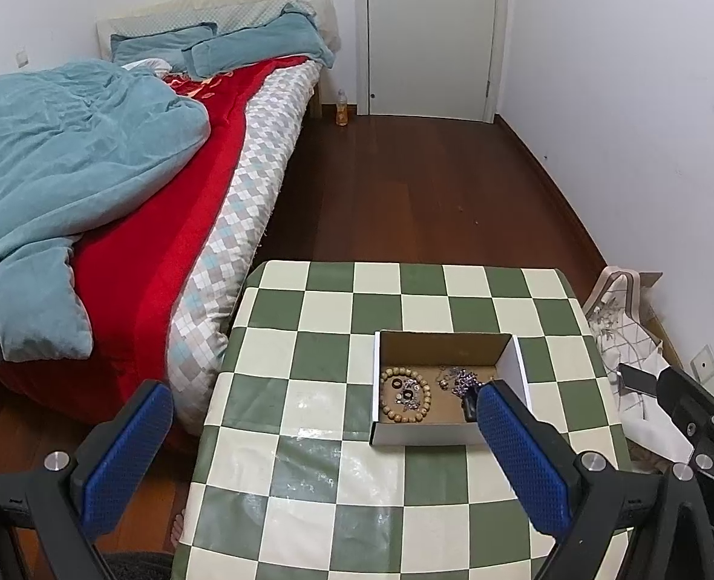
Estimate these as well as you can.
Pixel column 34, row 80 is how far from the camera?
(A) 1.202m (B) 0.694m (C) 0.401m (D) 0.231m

B

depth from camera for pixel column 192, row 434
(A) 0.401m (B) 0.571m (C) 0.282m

B

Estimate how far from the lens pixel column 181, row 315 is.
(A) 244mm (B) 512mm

B

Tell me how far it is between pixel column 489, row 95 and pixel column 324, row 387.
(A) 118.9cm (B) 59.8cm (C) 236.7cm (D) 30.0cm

C

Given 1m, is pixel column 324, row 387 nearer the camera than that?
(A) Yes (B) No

A

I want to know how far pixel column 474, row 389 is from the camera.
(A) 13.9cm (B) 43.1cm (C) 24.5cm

B

